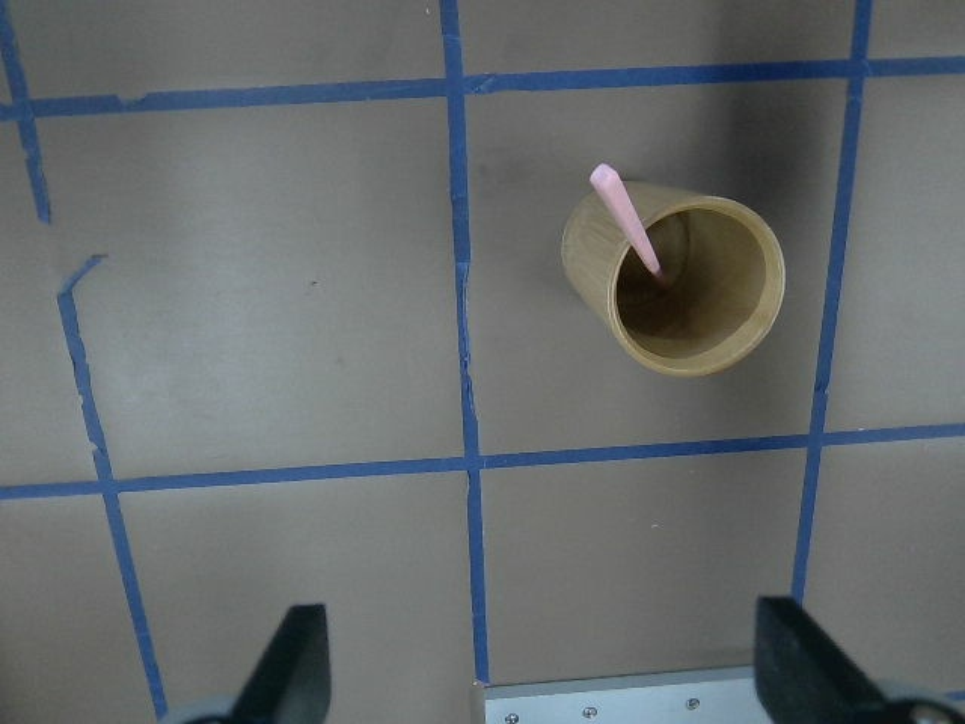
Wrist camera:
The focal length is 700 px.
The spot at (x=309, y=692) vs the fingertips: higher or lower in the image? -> lower
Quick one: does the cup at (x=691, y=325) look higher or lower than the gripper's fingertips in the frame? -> higher
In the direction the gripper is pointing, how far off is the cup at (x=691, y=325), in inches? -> 8.6 inches
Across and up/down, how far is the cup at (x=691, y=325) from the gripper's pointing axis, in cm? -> 9.6 centimetres right; 5.4 centimetres up
